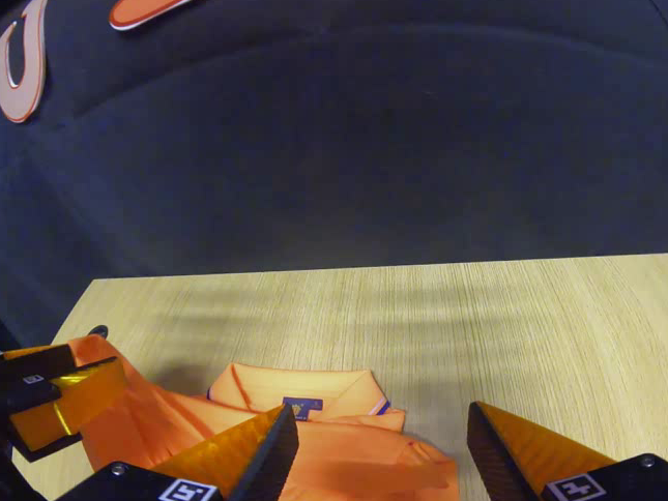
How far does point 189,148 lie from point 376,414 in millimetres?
342

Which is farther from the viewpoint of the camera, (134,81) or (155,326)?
(155,326)

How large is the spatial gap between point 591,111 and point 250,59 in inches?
12.06

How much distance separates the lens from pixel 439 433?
0.239 metres

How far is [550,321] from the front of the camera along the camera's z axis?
11.84 inches

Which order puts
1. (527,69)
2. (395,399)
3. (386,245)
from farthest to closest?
(386,245)
(395,399)
(527,69)

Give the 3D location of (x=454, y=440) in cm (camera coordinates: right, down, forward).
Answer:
(10.0, 18.6, 23.0)

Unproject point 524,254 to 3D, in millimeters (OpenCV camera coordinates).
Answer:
(237, 2, 367)

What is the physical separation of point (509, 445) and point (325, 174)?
287mm

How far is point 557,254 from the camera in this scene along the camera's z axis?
358mm

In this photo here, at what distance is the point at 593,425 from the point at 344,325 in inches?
11.67

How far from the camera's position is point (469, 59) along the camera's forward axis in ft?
0.679

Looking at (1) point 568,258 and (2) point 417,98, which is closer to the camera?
(2) point 417,98

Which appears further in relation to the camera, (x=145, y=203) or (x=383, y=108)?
(x=145, y=203)

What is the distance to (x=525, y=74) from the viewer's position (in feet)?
0.671

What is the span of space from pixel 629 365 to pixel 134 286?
2.303 feet

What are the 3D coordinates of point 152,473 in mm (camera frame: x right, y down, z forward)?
(-58, 73, 67)

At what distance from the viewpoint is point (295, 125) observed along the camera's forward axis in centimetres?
27.6

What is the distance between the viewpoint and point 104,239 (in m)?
0.409

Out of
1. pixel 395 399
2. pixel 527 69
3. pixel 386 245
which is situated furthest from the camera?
pixel 386 245

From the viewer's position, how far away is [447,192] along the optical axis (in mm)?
315

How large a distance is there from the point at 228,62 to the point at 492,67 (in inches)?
8.56

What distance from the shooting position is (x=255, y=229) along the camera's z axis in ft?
1.234
